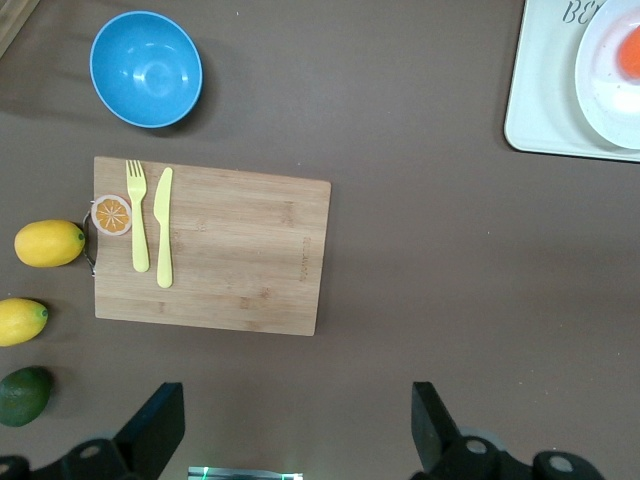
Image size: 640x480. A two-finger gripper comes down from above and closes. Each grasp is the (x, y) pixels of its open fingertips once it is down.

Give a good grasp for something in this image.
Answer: [[40, 213], [67, 270]]

